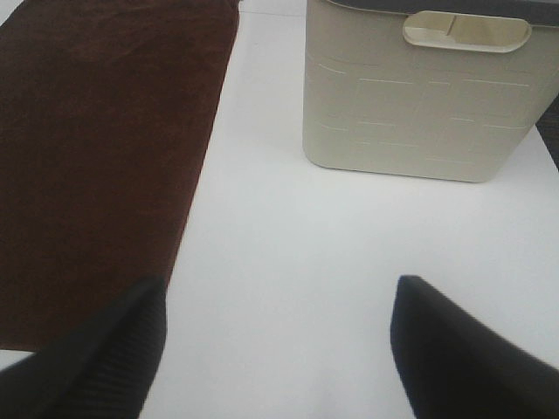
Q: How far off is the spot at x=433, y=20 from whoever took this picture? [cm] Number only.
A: 57.0
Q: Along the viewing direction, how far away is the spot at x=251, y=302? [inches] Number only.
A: 14.4
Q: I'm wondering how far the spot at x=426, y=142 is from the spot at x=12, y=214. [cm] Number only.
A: 38.8
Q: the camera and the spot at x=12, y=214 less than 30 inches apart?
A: Yes
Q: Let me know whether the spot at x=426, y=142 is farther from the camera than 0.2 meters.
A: Yes
